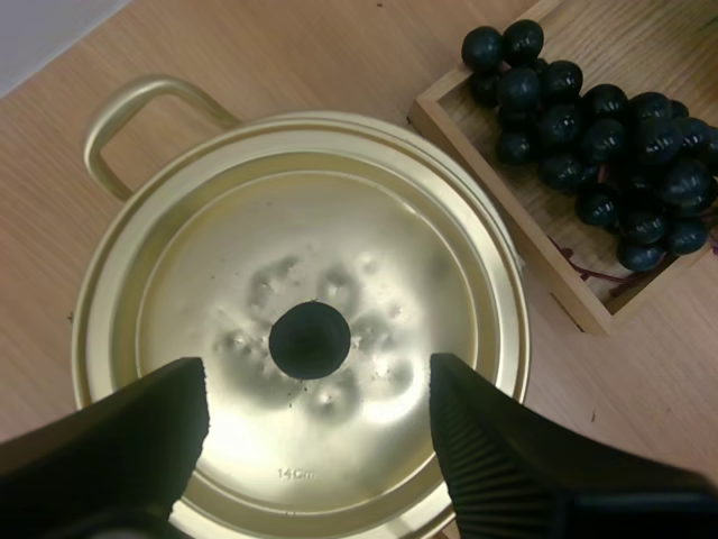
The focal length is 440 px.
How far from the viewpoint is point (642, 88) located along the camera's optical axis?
0.817 feet

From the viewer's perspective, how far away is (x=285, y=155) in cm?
17.2

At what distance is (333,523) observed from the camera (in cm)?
16.6

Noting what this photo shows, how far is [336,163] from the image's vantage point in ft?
0.579

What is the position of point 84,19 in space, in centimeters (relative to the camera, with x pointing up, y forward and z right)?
(13.4, 23.3, -15.2)

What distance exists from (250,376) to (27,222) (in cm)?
16.9

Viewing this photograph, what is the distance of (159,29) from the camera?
241mm

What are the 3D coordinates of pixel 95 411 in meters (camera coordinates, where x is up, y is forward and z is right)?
(-0.028, 0.084, -0.053)

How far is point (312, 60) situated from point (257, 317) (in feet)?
0.521

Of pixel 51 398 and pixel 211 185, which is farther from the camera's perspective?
pixel 51 398

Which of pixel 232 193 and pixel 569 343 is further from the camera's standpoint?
pixel 569 343

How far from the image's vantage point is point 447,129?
0.225 metres

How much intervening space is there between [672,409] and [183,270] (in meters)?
0.276

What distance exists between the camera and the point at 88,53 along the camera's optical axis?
238 millimetres

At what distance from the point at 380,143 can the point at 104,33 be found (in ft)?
0.598

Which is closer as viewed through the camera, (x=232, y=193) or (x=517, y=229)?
(x=232, y=193)

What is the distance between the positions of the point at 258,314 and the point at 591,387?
198mm

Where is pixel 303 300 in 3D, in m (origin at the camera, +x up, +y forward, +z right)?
(-0.012, 0.166, -0.024)

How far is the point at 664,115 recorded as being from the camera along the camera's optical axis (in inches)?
7.99

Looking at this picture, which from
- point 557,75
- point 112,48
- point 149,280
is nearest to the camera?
point 149,280

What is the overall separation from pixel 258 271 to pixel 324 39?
0.154 m

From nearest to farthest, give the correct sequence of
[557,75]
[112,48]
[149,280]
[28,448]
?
[28,448]
[149,280]
[557,75]
[112,48]

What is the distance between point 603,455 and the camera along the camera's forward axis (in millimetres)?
64
